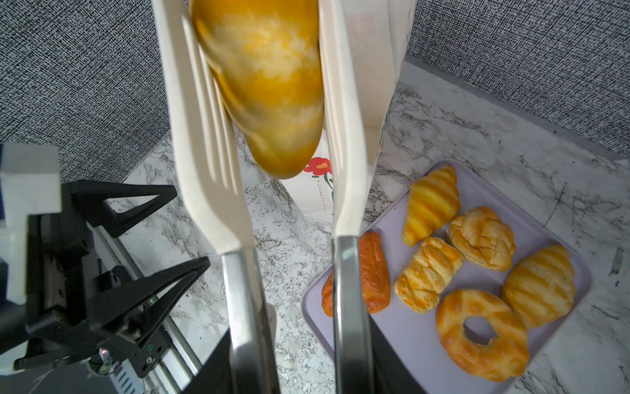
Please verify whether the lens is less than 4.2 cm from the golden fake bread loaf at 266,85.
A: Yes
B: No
B
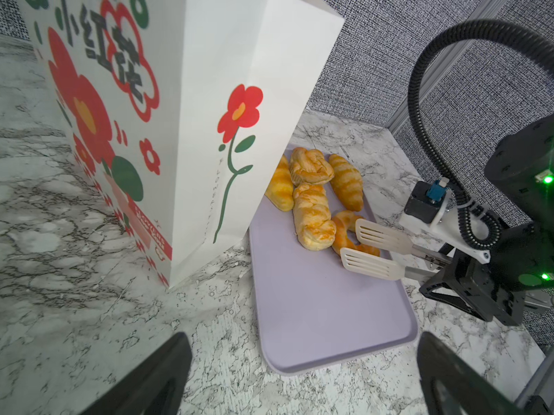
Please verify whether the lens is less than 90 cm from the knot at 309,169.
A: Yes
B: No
A
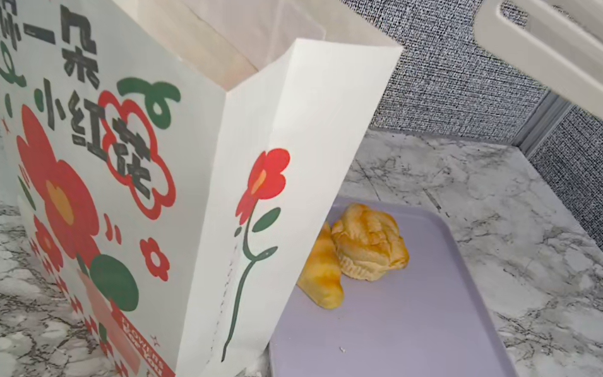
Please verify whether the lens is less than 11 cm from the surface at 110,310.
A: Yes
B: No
B
